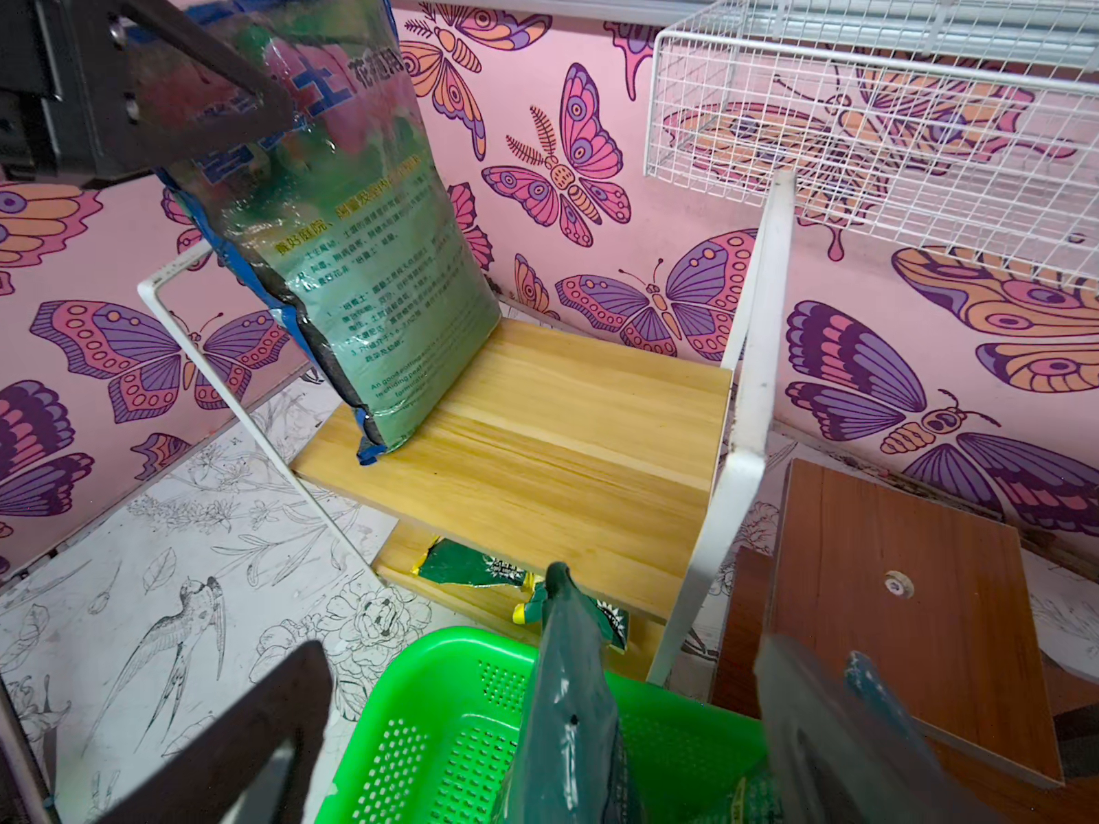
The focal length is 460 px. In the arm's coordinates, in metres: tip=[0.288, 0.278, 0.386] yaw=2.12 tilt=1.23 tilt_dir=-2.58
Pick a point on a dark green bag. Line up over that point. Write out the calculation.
Dark green bag: pixel (567, 714)
Going straight down, the gripper lands at: (558, 746)
Error right in the picture ~ 0.003 m
Error up in the picture ~ 0.007 m
Picture right, in the arm's axes = (cos(yaw), sin(yaw)) = (cos(2.12), sin(2.12)) = (-0.522, 0.853)
Picture up, in the arm's axes = (-sin(yaw), cos(yaw)) = (-0.853, -0.522)
Move = error right * picture right + error up * picture up = 0.003 * (-0.522, 0.853) + 0.007 * (-0.853, -0.522) = (-0.008, -0.001) m
Target = tip + move = (0.288, 0.278) + (-0.008, -0.001) = (0.280, 0.277) m
Length of the move = sqrt((-0.008)**2 + (-0.001)**2) = 0.008 m
Already lined up (within 0.02 m)? 0.008 < 0.02, so yes
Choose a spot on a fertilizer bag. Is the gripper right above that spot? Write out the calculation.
Fertilizer bag: pixel (362, 286)
Going straight down, the gripper lands at: (558, 746)
Error right in the picture ~ -0.112 m
Error up in the picture ~ 0.204 m
Picture right, in the arm's axes = (cos(yaw), sin(yaw)) = (cos(2.12), sin(2.12)) = (-0.522, 0.853)
Picture up, in the arm's axes = (-sin(yaw), cos(yaw)) = (-0.853, -0.522)
Move = error right * picture right + error up * picture up = -0.112 * (-0.522, 0.853) + 0.204 * (-0.853, -0.522) = (-0.116, -0.202) m
Target = tip + move = (0.288, 0.278) + (-0.116, -0.202) = (0.172, 0.076) m
Length of the move = sqrt((-0.116)**2 + (-0.202)**2) = 0.233 m
Lined up (within 0.02 m)? 0.233 >= 0.02, so no
